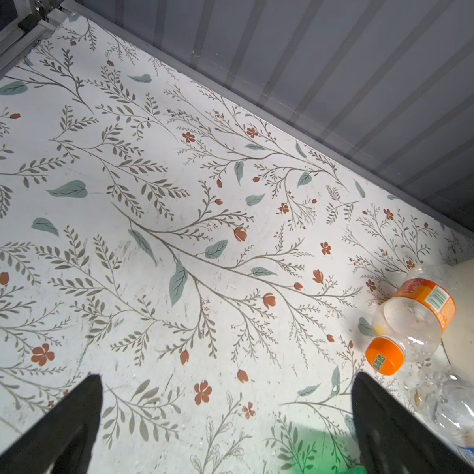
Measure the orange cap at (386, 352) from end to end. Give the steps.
Actual size ≈ 3.2 cm
Edges: (375, 370), (393, 342)
Size in the image = √((393 − 375)² + (370 − 342)²) = 33 px
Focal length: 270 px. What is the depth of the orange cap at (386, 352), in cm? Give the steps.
Distance from the camera = focal length × actual size / size in the image = 270 × 3.2 / 33 = 26.2 cm
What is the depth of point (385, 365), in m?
0.262
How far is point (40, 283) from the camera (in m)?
0.216
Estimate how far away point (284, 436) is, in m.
0.239
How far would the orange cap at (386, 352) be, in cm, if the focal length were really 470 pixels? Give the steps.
Distance from the camera = focal length × actual size / size in the image = 470 × 3.2 / 33 = 45.6 cm
